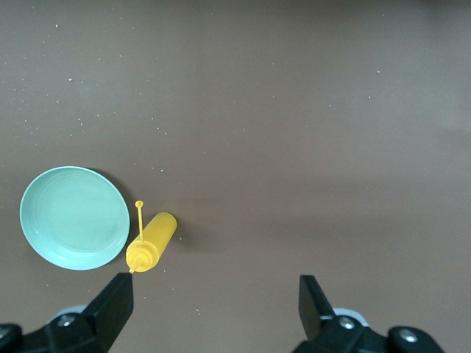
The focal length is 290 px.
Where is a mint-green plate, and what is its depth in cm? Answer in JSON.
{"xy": [74, 213], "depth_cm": 53.6}
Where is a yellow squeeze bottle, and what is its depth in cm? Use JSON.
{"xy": [144, 251], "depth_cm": 39.2}
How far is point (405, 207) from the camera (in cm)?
54.7
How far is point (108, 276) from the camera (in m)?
0.565
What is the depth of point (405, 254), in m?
0.565
